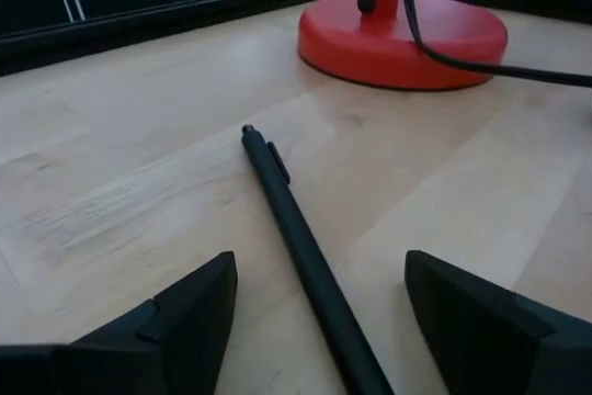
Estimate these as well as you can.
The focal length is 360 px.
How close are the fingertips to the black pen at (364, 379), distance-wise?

36 mm, roughly.

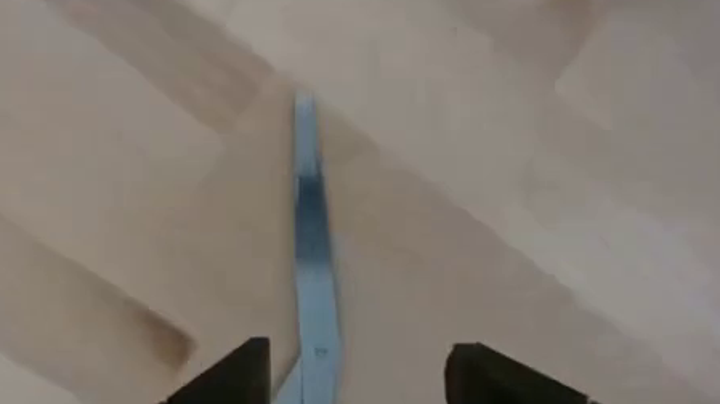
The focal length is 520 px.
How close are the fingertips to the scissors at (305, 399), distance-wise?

98 mm, roughly.

